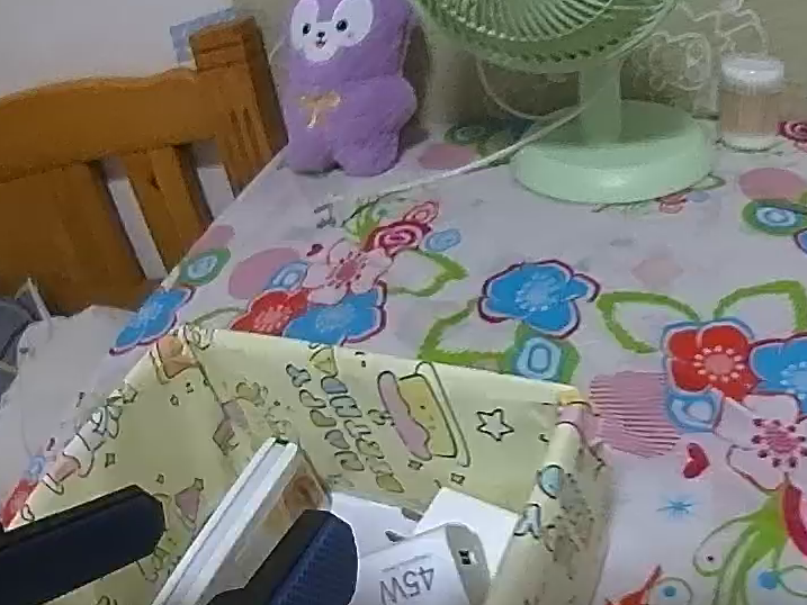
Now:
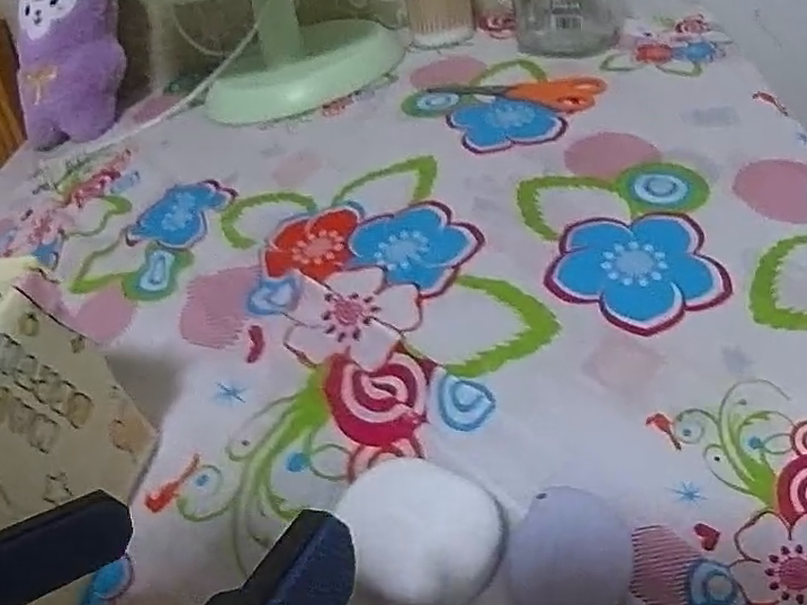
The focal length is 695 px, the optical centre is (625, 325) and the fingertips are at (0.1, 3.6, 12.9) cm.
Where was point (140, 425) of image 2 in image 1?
[605, 537]
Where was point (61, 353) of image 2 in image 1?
[589, 483]
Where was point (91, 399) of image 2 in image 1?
[594, 521]
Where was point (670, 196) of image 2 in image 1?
out of view
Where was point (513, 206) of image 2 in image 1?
out of view
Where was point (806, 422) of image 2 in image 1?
out of view
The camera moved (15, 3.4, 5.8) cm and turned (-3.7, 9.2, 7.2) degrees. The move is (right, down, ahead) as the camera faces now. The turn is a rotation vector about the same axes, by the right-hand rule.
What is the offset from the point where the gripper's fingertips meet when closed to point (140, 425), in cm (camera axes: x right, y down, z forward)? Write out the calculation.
In image 1: (605, 537)
Lens distortion: too large to triangulate
Depth by eye ≈ 22.5 cm
Right of the camera ≈ -19.3 cm
Down from the camera ≈ 4.0 cm
From the fingertips = (right, down, depth) − fingertips = (-19.3, 4.0, 22.5) − (0.1, 3.6, 12.9) = (-19.4, 0.4, 9.6) cm
Would the fingertips close on that exact spot? no
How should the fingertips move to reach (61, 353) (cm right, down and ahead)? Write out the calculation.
In image 1: (589, 483)
Lens distortion: too large to triangulate
Depth by eye ≈ 18.0 cm
Right of the camera ≈ -19.4 cm
Down from the camera ≈ 1.0 cm
From the fingertips = (right, down, depth) − fingertips = (-19.4, 1.0, 18.0) − (0.1, 3.6, 12.9) = (-19.5, -2.6, 5.1) cm
Would the fingertips close on that exact spot? no
